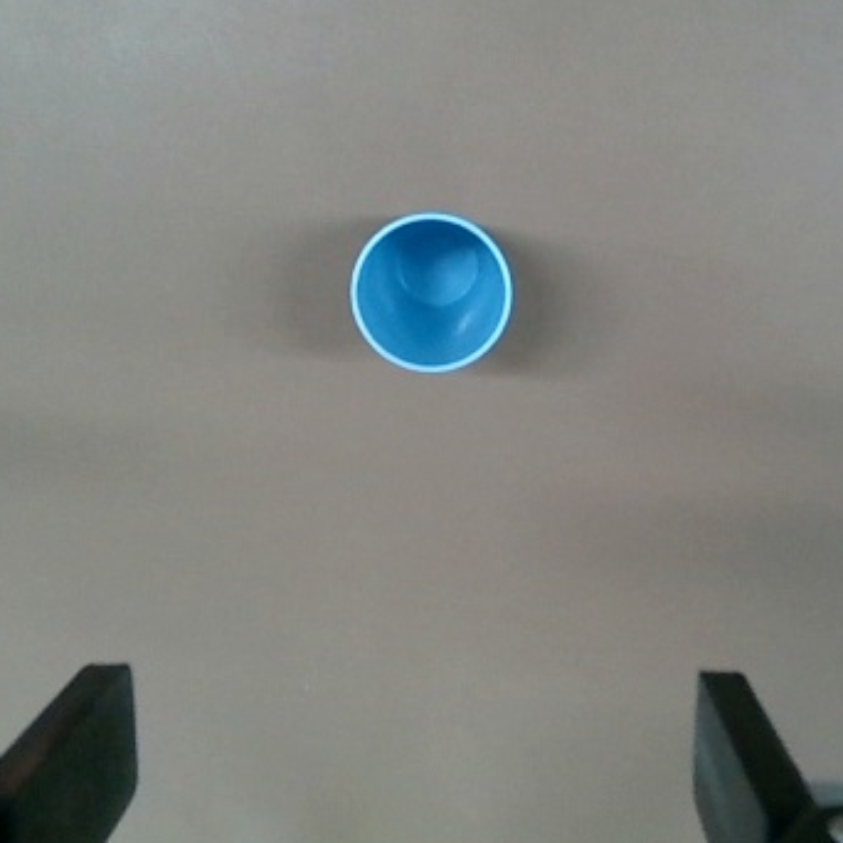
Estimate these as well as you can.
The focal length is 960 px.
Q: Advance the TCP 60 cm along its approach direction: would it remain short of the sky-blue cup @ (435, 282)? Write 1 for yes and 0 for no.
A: 0
